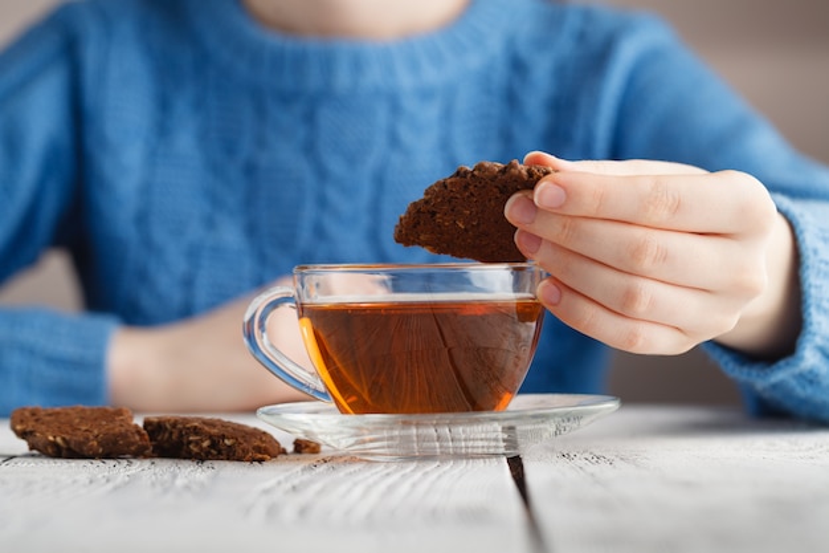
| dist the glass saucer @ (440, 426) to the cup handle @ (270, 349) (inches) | 4 |
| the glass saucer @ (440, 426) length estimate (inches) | 5 |
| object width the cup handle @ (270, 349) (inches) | 1 |
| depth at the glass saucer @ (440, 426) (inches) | 21 |
